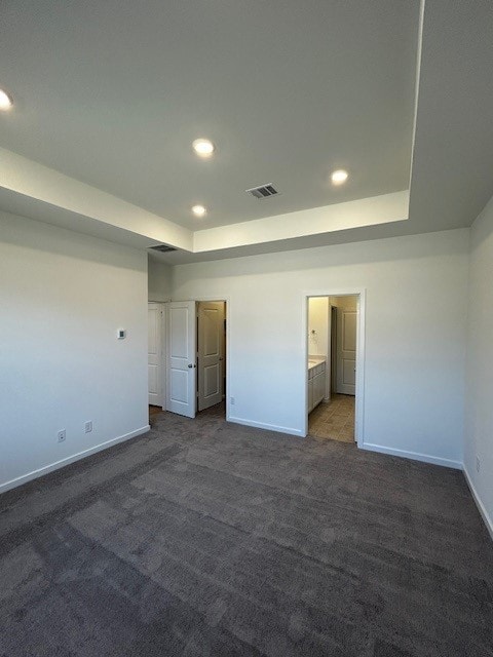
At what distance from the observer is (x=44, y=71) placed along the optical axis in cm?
164

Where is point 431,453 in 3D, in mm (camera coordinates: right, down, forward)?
(2272, 1530, 3520)

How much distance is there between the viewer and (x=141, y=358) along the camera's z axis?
442 cm

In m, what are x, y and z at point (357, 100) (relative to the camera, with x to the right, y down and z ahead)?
(0.71, -1.46, 1.84)

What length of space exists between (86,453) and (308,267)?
3923mm

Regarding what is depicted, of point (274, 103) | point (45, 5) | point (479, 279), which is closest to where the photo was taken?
point (45, 5)

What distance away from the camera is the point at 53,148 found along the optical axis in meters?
2.37

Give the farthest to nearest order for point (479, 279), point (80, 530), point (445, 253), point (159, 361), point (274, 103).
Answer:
point (159, 361), point (445, 253), point (479, 279), point (80, 530), point (274, 103)

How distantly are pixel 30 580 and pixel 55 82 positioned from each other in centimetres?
315

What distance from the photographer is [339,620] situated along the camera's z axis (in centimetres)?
164

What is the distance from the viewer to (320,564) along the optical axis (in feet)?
6.68

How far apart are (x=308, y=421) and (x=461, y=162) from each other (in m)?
4.11

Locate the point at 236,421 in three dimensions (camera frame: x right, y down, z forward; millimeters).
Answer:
(-167, 1592, 4918)

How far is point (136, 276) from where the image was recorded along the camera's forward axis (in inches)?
170

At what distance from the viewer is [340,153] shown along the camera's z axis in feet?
7.91

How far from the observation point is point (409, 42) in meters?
1.45

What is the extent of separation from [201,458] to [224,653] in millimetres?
2185

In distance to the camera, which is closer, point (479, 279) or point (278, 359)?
point (479, 279)

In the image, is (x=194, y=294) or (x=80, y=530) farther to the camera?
(x=194, y=294)

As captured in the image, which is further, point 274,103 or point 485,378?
point 485,378

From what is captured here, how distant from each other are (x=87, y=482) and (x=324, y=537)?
2441 millimetres

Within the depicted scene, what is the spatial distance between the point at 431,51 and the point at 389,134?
103 centimetres

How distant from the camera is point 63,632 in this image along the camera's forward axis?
5.16 feet
